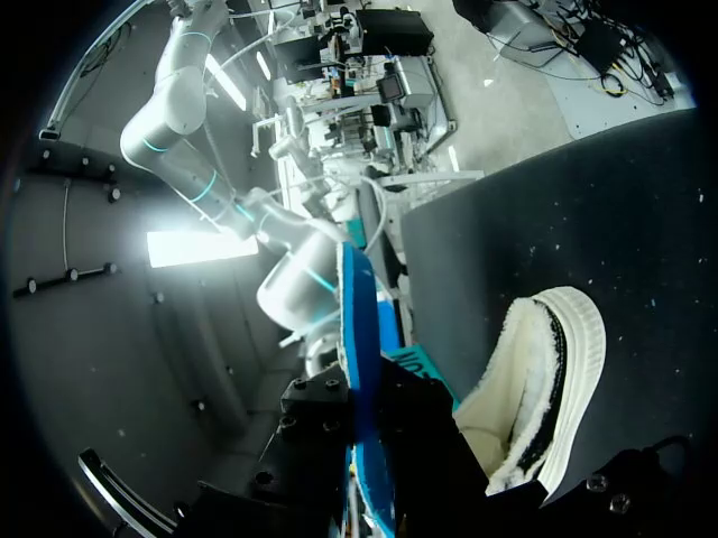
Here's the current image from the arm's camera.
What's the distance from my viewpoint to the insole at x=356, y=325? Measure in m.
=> 0.09 m
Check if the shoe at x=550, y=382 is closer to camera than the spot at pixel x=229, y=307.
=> yes
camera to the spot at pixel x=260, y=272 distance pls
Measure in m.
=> 4.41 m
